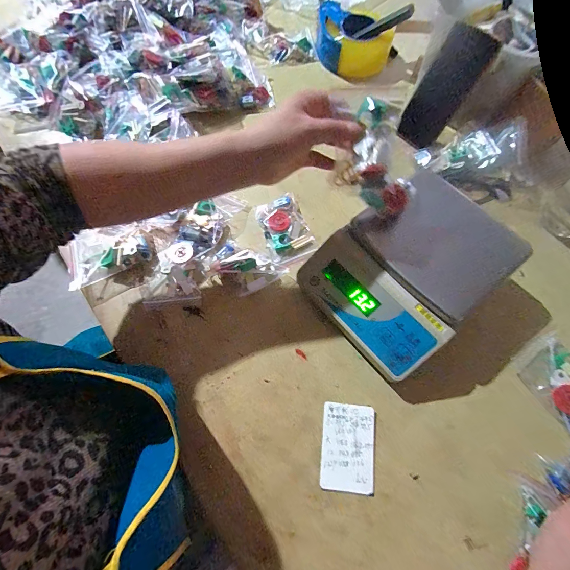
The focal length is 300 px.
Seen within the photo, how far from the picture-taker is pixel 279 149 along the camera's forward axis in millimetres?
314

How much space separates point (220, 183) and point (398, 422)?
0.350m

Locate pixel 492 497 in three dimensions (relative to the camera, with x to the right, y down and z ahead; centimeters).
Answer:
(22.6, 23.1, 32.3)

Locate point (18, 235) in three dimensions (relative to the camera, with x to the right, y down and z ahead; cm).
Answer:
(-22.4, -4.2, 25.0)

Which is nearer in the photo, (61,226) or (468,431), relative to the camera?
(61,226)

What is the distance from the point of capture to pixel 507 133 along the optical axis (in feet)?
1.508

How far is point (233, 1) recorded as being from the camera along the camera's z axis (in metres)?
0.637

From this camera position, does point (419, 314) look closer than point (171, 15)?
Yes

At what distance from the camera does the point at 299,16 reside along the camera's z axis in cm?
71.6

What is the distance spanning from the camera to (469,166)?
1.576 ft

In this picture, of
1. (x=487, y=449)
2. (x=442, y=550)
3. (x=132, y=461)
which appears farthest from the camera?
(x=487, y=449)

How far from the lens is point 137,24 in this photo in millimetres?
531

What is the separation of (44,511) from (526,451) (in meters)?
0.459

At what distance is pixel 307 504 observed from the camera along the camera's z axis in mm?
327

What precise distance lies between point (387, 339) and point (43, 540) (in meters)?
0.333

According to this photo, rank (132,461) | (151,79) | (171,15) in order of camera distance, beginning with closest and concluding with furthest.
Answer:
(132,461)
(151,79)
(171,15)

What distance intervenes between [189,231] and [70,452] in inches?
11.57

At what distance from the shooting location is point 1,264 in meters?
0.244

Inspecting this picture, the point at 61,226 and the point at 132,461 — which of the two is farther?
the point at 61,226

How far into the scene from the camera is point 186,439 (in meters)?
0.362

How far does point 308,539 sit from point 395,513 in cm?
9.8

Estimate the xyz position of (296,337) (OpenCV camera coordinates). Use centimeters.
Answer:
(1.5, 7.0, 39.7)

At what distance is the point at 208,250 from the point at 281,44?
50.2 centimetres
